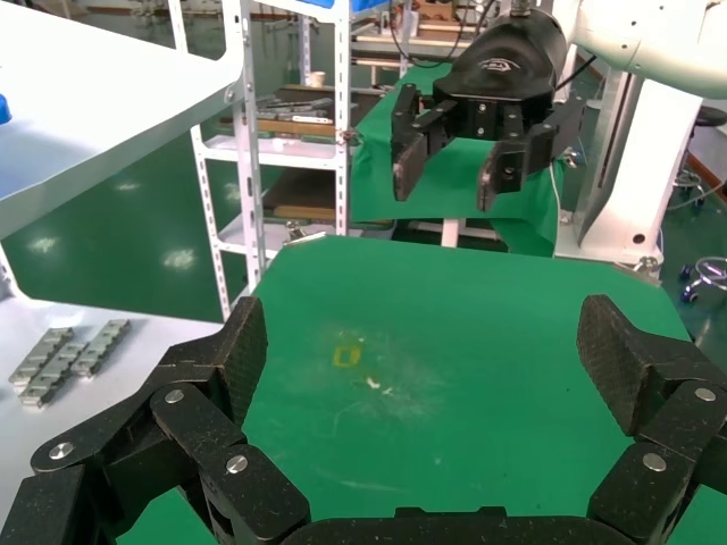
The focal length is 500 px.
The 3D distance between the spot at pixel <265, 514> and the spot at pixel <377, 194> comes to 1.215 metres.
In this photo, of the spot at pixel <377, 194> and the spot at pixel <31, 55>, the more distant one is the spot at pixel <377, 194>.
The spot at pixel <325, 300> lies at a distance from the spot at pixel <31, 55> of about 0.412 metres.
